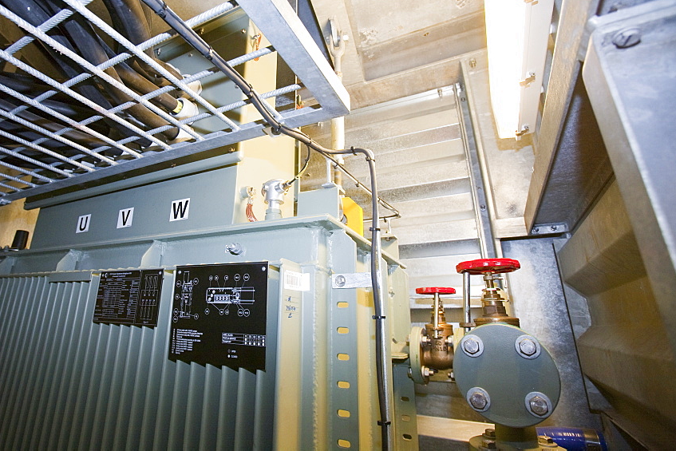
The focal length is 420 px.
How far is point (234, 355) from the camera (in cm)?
91.6
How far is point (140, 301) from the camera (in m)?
1.09
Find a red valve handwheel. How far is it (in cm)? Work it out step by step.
Pixel: (488, 266)
Edges: (455, 267), (518, 264)
Size in the image = √((518 − 455)² + (267 − 264)²) = 63 px
Physical size ≈ 18.0 cm
Depth = focal length × physical size ÷ size in the image = 420 × 18.0 ÷ 63 = 120.0 cm
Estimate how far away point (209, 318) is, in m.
0.97
